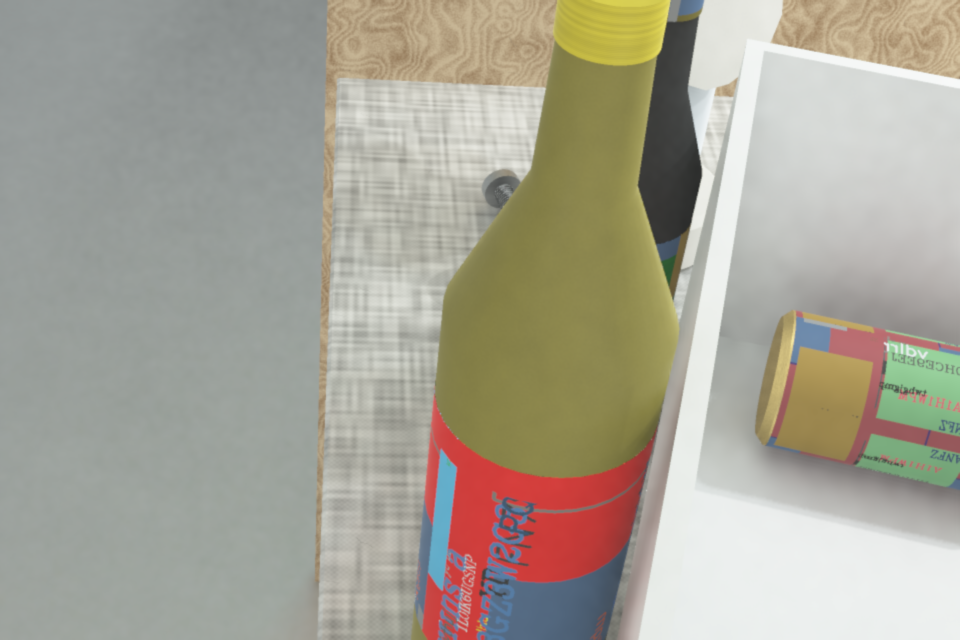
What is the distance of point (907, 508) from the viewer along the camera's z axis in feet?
2.10

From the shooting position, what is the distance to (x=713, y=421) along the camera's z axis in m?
0.68

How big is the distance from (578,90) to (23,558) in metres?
1.31

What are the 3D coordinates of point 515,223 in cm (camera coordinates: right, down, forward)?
(1.0, -2.9, 40.5)

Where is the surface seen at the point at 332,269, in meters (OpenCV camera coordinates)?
(-0.080, -0.027, 0.747)

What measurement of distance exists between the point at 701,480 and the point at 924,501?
106 millimetres

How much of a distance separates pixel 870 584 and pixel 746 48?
24.6cm

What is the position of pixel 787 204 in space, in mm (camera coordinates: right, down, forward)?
(150, -56, 668)

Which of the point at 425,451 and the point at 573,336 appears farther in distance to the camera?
the point at 425,451

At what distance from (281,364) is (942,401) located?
128.1cm

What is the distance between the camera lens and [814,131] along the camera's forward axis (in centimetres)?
64.1

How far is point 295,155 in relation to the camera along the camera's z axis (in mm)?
2187

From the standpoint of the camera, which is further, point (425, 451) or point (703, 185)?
point (703, 185)

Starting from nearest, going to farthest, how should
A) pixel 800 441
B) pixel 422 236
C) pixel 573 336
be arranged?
pixel 573 336, pixel 800 441, pixel 422 236

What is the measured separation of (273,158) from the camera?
2175 millimetres

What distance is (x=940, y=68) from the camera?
45.53 inches

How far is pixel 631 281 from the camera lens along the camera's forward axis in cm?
40.5

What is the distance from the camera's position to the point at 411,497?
62.2 centimetres

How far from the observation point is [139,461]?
5.414ft

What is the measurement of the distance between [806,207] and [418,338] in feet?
0.67

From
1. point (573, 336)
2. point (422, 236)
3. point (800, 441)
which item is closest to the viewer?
point (573, 336)

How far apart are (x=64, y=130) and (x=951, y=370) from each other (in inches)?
71.61

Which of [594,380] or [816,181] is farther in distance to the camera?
[816,181]
